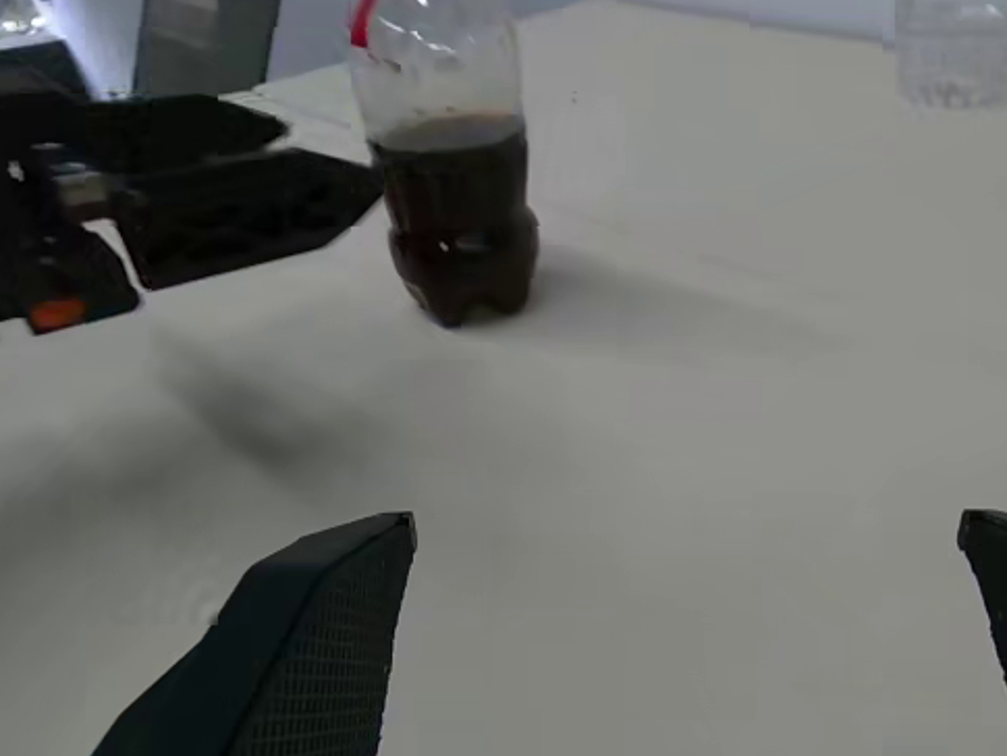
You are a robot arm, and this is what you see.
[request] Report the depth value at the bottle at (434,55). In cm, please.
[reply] 28.5 centimeters
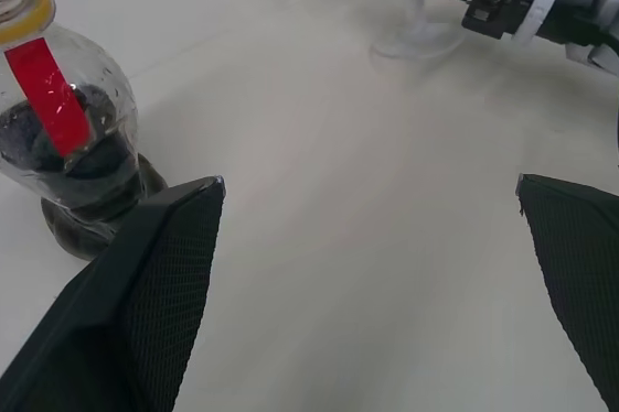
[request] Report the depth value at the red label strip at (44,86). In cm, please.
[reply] 13.1 centimeters
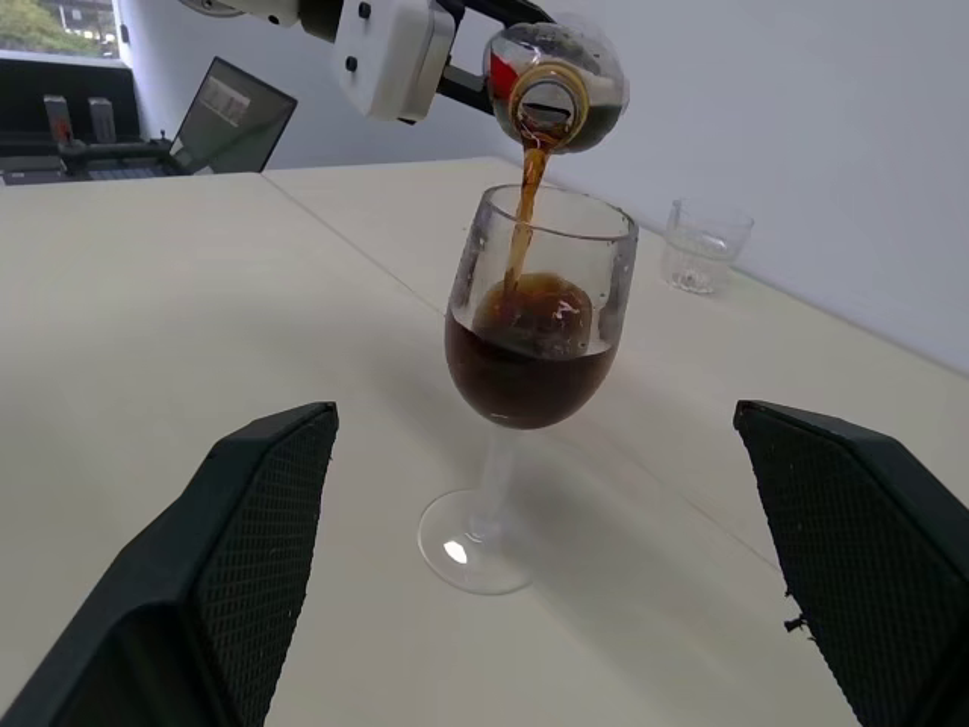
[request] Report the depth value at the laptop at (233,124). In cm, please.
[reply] 93.1 centimeters
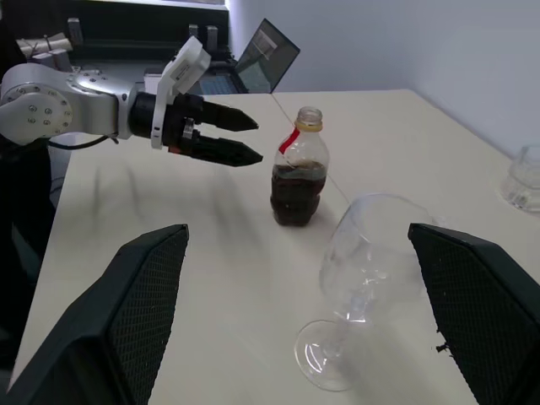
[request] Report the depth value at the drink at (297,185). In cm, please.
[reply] 39.0 centimeters
